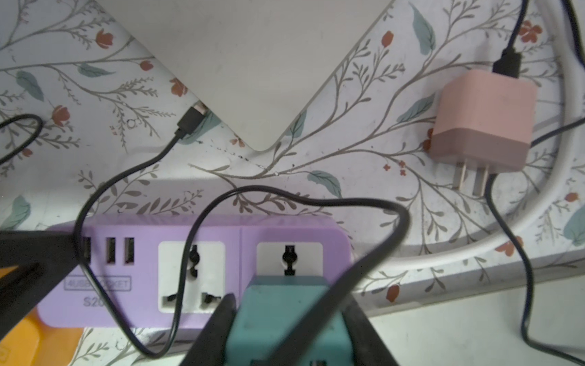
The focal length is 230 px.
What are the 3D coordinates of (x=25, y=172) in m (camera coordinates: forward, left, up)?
(0.143, 0.172, 0.006)

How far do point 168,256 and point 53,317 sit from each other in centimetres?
6.5

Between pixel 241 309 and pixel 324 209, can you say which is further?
pixel 324 209

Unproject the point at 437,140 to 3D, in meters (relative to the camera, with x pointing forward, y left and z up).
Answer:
(0.140, -0.088, 0.024)

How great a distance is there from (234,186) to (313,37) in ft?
0.32

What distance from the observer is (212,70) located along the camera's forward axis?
0.434 ft

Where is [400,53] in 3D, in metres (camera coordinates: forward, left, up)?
(0.148, -0.070, 0.078)

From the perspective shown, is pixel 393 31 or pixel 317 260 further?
pixel 393 31

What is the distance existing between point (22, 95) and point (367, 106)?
22.3 cm

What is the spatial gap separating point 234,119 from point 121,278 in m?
0.10

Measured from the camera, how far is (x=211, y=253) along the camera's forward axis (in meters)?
0.12

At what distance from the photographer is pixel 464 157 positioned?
12.8 centimetres

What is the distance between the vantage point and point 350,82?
0.15 m

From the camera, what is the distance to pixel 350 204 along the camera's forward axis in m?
0.15

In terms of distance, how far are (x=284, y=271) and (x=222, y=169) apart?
0.235 ft

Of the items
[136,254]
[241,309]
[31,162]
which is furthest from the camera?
[31,162]

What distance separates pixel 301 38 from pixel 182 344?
0.620 feet

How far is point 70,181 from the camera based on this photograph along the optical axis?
0.473 ft

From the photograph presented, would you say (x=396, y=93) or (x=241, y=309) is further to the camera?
(x=396, y=93)

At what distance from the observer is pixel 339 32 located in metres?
0.13

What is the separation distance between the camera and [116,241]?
116mm

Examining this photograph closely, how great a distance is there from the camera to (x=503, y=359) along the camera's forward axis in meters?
0.14

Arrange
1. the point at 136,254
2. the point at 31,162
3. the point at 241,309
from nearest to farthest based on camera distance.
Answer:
the point at 241,309, the point at 136,254, the point at 31,162
